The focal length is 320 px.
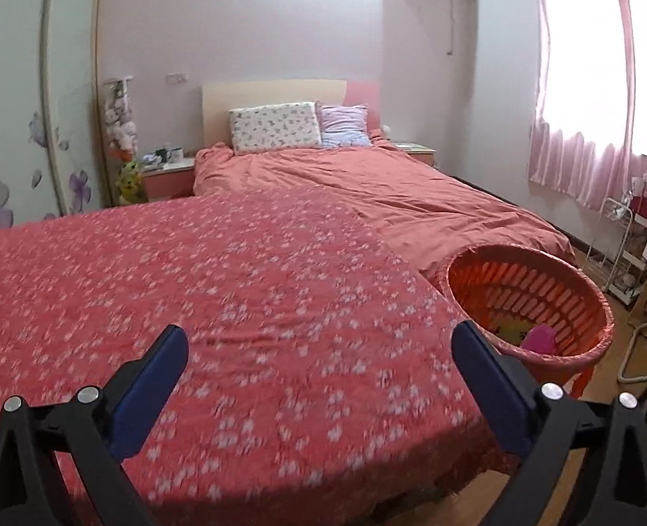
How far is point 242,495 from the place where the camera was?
0.17m

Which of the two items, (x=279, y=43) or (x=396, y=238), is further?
(x=279, y=43)

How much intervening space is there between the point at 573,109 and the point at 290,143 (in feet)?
7.58

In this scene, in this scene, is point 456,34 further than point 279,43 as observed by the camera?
Yes

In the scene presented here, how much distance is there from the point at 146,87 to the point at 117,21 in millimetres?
674

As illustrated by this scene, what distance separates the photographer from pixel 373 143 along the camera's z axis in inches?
96.29

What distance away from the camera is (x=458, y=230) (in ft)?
3.49

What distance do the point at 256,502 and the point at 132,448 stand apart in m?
0.16

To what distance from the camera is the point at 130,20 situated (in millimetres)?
1563

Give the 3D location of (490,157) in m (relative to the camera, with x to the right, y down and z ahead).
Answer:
(1.677, -1.018, 2.742)

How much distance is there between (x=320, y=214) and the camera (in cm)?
56.3

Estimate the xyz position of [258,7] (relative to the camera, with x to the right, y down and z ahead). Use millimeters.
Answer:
(-522, -2005, 1877)

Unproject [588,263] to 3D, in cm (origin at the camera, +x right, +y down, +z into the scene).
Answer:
(194.8, 5.5, 174.1)

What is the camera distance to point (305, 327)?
1.059 feet

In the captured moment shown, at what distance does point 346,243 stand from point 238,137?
195.2 centimetres

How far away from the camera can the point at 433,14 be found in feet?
7.50

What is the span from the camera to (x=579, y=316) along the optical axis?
15.40 inches

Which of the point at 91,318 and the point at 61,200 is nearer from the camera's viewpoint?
the point at 91,318

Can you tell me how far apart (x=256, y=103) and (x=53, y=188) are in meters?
1.61

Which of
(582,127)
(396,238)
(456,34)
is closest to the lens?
(396,238)

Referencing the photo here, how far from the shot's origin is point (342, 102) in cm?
241.0

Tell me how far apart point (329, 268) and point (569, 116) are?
8.664ft

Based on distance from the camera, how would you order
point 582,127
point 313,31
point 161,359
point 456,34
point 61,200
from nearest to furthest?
point 161,359
point 61,200
point 582,127
point 313,31
point 456,34
